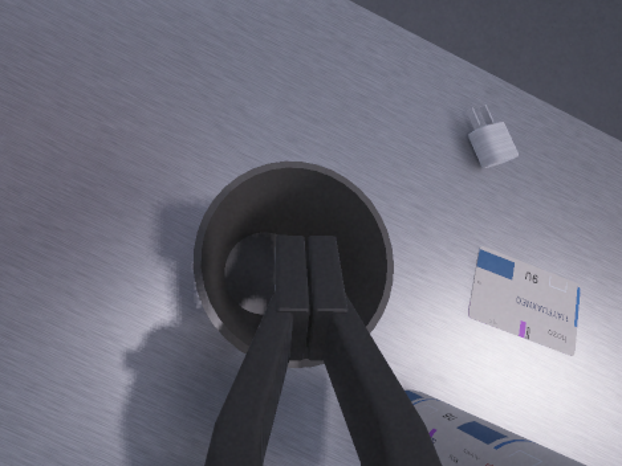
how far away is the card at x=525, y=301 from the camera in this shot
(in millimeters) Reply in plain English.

The card at x=525, y=301 has a depth from the camera of 292 mm.

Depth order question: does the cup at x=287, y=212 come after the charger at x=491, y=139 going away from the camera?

no

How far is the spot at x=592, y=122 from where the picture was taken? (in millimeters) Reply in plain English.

The range from the camera to the spot at x=592, y=122 is 1468 mm.

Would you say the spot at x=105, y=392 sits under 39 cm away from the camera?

yes

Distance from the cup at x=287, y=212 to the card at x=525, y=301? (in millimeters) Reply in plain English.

A straight line from the card at x=525, y=301 to the cup at x=287, y=212 would be 197 mm long.

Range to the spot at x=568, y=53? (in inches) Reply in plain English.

Along the camera's viewing axis, the spot at x=568, y=53 is 59.3 in out.

